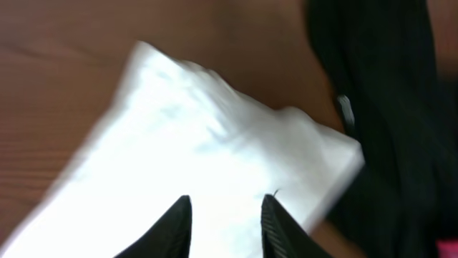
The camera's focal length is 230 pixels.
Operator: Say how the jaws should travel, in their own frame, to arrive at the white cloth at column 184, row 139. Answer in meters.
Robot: Left 0.061 meters, down 0.082 meters, forward 0.223 meters.
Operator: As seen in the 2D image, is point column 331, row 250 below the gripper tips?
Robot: Yes.
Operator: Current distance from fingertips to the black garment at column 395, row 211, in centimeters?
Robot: About 31.7 centimeters.
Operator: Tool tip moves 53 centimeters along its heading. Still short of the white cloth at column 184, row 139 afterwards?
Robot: No.
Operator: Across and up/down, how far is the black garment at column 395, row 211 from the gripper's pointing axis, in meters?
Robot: Right 0.223 meters, down 0.157 meters.
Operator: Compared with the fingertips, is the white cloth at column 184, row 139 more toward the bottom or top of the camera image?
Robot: Top.
